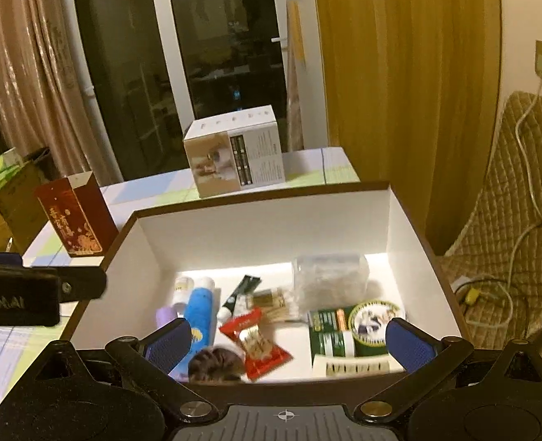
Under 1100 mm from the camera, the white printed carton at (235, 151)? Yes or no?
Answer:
Yes
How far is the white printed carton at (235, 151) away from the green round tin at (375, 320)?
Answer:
401 mm
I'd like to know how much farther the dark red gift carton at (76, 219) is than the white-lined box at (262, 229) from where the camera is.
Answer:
76 mm
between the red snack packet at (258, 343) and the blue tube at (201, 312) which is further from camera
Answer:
The blue tube
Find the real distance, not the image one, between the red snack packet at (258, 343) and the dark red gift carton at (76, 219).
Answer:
403 mm
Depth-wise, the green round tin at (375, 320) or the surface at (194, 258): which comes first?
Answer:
The green round tin at (375, 320)
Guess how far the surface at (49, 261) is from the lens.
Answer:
545 mm
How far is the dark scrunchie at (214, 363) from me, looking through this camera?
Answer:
282 mm
